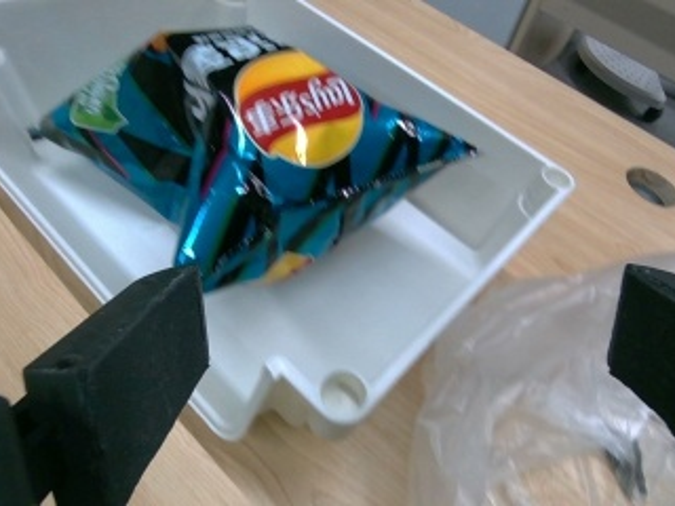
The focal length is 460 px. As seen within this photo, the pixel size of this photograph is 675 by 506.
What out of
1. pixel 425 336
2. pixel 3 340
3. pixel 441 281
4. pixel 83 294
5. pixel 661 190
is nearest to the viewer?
pixel 425 336

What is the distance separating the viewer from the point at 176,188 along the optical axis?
0.872 ft

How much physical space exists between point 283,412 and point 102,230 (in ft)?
0.497

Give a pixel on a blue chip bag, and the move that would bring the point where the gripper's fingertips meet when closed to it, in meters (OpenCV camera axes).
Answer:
(258, 135), offset (-0.048, -0.053, 0.075)

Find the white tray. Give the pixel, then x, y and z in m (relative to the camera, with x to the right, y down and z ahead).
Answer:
(365, 325), at (0.017, 0.041, 0.259)

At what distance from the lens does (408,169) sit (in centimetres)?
22.5

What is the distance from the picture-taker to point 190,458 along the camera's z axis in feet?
0.678

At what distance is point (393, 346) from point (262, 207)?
115 mm

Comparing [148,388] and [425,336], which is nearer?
[148,388]

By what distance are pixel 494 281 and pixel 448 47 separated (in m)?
0.304

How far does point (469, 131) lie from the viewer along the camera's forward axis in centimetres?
27.0

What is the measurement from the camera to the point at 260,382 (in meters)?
0.162

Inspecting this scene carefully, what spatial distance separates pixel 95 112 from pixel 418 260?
0.201 metres

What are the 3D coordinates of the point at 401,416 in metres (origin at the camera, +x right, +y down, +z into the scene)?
(0.033, 0.083, 0.231)

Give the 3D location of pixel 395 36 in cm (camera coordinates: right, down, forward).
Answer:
(6.1, -22.6, 47.5)

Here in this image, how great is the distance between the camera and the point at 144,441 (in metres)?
0.073

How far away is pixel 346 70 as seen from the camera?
0.313 metres

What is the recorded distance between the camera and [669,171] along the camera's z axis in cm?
40.8

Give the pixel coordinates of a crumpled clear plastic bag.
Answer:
(555, 420)

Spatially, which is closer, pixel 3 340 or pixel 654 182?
pixel 3 340
